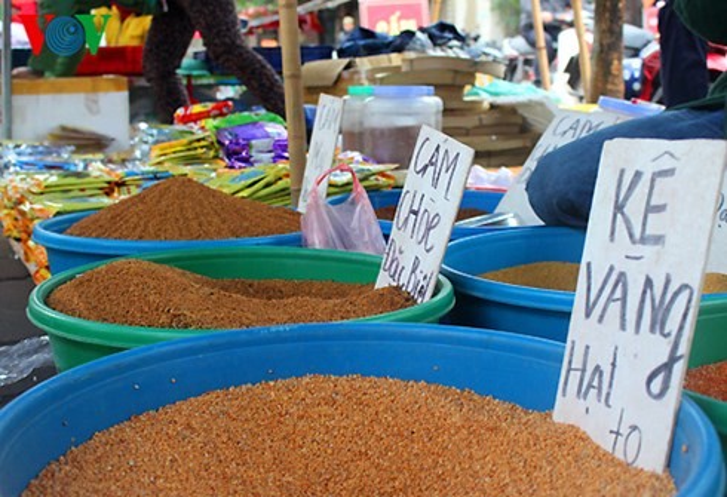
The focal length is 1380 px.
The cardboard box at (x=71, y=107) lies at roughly 3.40 metres from the camera.
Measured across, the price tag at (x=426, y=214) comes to 0.07 metres.
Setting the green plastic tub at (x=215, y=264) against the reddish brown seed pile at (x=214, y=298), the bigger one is the green plastic tub.
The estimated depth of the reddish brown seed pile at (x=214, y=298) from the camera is 1.71 metres.
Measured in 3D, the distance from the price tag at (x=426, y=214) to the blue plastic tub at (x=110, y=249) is 0.53 metres.
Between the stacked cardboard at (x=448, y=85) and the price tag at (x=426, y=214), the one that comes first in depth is the price tag.
